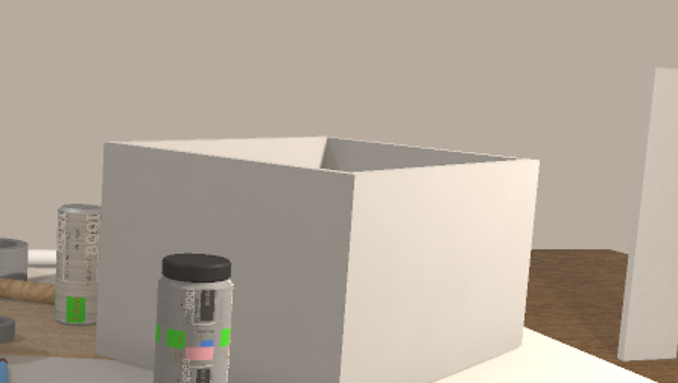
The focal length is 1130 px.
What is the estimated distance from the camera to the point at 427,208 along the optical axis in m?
1.098

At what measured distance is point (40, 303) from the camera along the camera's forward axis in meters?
1.369

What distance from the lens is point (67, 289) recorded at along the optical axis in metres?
1.264

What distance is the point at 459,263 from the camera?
1.172 m

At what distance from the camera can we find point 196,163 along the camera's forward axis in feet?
3.526

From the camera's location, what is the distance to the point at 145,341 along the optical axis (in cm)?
112.4

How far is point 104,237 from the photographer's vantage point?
3.764 feet

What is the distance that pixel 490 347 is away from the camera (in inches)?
49.69

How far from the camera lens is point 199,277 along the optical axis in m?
0.940
